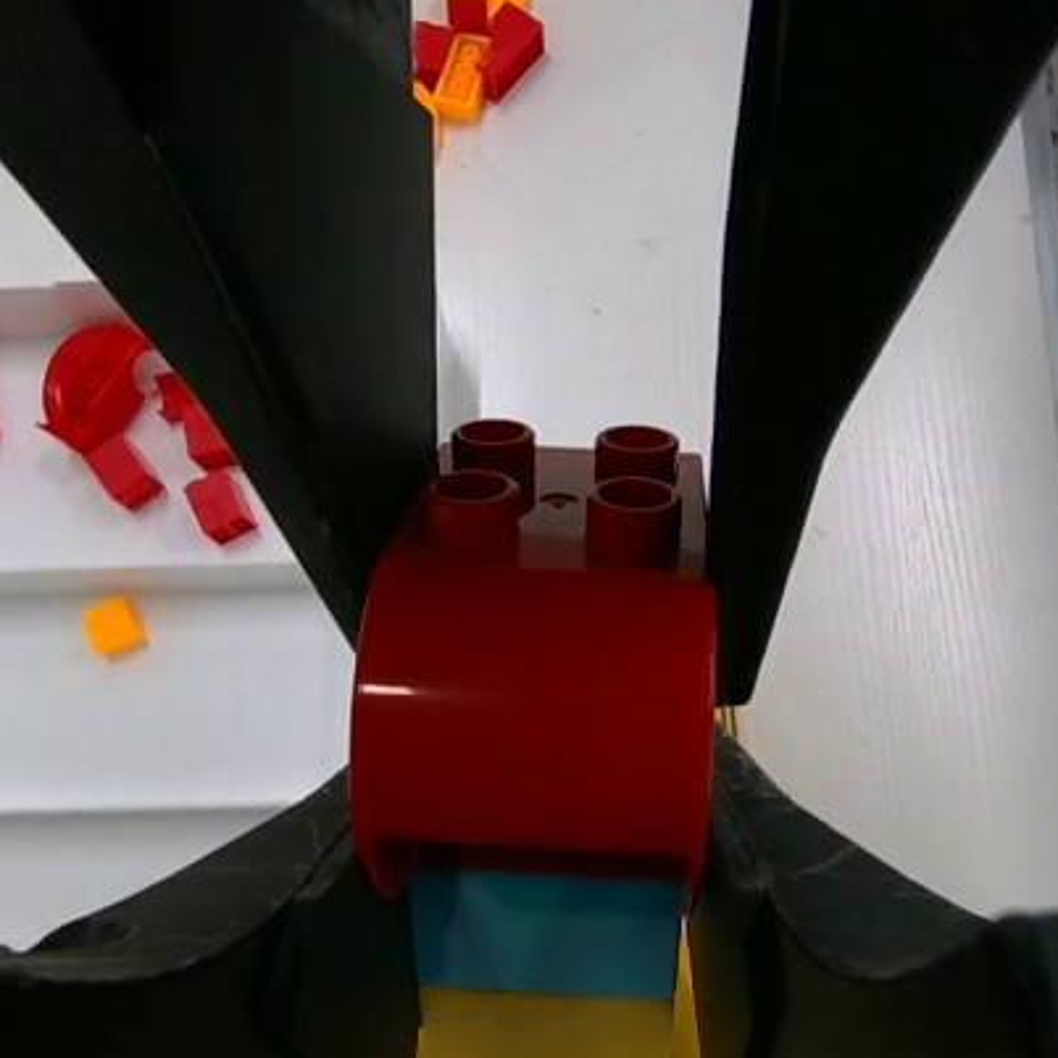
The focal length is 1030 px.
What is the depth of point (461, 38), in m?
0.407
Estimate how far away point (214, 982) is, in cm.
6.4
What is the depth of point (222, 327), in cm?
7.8
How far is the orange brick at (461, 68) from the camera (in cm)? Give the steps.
Actual size ≈ 3.5 cm
Edge pixels: (456, 122), (465, 36)
Size in the image = √((465 - 456)² + (122 - 36)²) = 86 px
Depth = focal length × actual size / size in the image = 1030 × 3.5 / 86 = 41.9 cm
